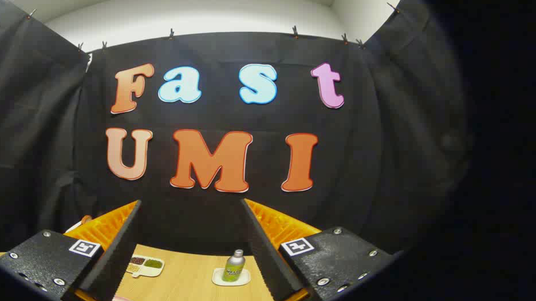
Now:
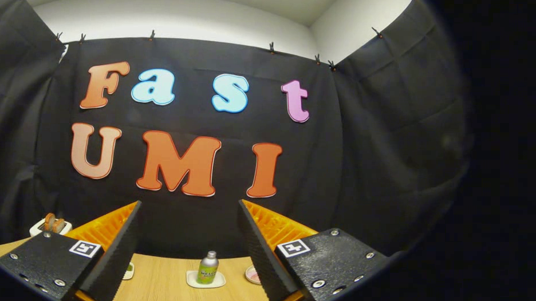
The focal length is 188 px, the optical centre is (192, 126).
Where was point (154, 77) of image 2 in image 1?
[179, 75]
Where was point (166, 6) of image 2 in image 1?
[181, 3]
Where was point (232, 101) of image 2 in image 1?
[260, 91]
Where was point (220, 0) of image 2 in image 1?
out of view
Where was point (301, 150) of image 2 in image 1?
[338, 138]
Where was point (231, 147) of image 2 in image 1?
[263, 140]
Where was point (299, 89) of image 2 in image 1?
[330, 72]
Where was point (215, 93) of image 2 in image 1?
[242, 85]
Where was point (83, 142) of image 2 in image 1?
[117, 146]
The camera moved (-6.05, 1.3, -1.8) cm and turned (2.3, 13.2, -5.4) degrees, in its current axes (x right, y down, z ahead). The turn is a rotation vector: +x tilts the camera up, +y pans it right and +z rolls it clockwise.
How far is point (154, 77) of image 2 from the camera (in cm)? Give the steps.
Same point in image 1: (179, 75)
Lens distortion: too large to triangulate
Estimated depth ≈ 94.7 cm
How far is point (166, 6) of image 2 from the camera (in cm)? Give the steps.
Same point in image 1: (181, 3)
Lens distortion: too large to triangulate
Estimated depth ≈ 139.3 cm
